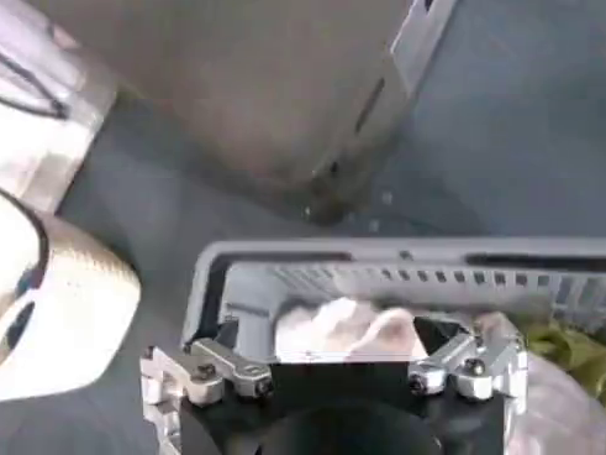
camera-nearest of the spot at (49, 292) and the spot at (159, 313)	The spot at (49, 292).
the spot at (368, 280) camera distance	40 centimetres.
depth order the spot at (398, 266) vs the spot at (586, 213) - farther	The spot at (586, 213).
